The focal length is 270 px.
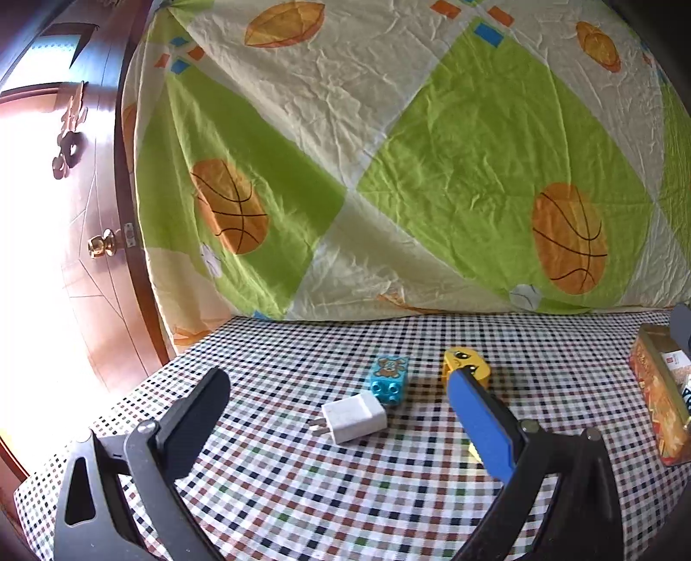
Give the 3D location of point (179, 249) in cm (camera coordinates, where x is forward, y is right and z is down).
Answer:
(45.2, -31.2, -9.1)

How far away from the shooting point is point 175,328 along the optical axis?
18.58 inches

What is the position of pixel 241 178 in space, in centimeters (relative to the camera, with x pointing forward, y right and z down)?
(35.5, -14.5, -17.6)

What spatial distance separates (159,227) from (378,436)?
0.507 m

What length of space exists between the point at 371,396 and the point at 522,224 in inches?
11.15

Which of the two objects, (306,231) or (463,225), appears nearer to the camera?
(463,225)

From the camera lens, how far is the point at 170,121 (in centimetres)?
34.1

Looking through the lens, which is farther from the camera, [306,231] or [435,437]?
[306,231]

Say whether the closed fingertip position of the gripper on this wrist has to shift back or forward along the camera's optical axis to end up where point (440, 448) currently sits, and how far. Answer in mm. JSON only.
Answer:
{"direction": "forward", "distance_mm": 45}

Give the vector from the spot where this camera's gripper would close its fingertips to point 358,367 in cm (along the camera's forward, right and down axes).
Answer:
(17.1, 2.4, 5.0)

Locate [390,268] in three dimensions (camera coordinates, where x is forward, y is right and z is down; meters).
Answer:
(0.369, 0.075, -0.038)

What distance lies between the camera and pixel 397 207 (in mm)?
326

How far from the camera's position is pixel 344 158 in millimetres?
314

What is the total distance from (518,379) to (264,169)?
0.427 meters

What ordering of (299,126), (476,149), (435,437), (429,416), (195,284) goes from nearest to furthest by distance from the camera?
(435,437), (429,416), (476,149), (299,126), (195,284)

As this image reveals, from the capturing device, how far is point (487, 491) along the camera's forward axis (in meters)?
0.125

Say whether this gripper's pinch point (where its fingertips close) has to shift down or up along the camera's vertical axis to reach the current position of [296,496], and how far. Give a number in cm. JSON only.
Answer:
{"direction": "down", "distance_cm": 11.1}

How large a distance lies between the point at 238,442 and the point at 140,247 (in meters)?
0.499

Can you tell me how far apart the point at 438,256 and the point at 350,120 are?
218 millimetres

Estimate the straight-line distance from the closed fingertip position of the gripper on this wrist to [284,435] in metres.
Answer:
0.131

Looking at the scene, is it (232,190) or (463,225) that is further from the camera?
(232,190)

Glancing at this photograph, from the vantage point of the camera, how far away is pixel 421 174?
11.52 inches

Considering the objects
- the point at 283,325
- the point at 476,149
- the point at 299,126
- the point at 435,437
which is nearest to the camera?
the point at 435,437

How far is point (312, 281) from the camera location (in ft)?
1.295

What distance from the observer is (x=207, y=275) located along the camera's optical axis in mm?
451

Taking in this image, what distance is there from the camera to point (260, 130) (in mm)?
337

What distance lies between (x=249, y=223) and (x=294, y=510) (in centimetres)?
37.2
